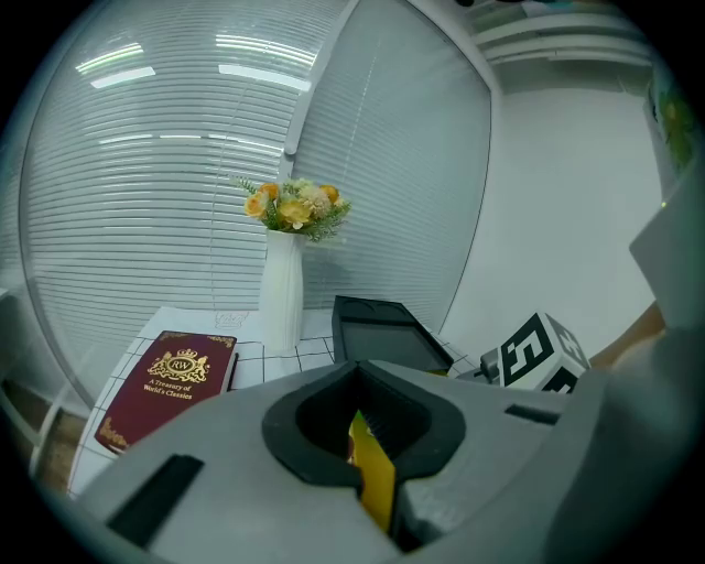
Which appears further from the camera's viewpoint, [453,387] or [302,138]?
[302,138]

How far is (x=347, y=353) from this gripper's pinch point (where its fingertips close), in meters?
0.172

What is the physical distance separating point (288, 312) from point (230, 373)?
152mm

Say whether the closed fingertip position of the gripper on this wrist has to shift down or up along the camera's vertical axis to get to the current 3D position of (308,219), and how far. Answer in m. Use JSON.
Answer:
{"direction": "up", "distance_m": 0.159}

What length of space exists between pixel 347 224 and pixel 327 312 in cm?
28.6

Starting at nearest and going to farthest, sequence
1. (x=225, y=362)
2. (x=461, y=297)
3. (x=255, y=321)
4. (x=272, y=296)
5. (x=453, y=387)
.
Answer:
(x=453, y=387) → (x=225, y=362) → (x=272, y=296) → (x=255, y=321) → (x=461, y=297)

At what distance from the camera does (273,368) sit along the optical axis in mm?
267

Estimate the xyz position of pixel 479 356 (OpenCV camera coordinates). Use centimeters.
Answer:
(77.3, 46.3, 82.8)

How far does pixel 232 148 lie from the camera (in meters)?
0.285

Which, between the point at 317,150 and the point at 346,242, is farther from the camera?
the point at 346,242

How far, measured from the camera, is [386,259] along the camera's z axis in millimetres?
632

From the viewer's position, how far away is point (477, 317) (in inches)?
34.32

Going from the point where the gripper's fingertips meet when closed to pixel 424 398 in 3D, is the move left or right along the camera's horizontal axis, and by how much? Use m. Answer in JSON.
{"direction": "right", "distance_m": 0.021}

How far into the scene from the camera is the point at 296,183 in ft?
0.858

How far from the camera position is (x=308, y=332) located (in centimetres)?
39.6

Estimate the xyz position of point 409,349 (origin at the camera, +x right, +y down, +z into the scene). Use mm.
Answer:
(110, 136, 307)

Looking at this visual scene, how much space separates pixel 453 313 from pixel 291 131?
1236 millimetres

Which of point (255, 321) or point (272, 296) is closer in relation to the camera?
point (272, 296)

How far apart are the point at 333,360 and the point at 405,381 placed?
0.281m

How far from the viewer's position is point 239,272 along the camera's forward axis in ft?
1.328

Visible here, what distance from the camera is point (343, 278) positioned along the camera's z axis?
570mm

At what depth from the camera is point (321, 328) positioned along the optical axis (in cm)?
42.2

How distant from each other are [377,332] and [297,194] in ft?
1.019

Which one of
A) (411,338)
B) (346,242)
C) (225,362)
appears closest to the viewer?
(225,362)

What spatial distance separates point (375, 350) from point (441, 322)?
97.1cm

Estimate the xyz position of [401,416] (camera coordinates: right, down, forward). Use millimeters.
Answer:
(22, 63, 63)

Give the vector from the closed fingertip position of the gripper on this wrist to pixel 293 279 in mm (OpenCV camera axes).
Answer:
(-116, -57, 176)
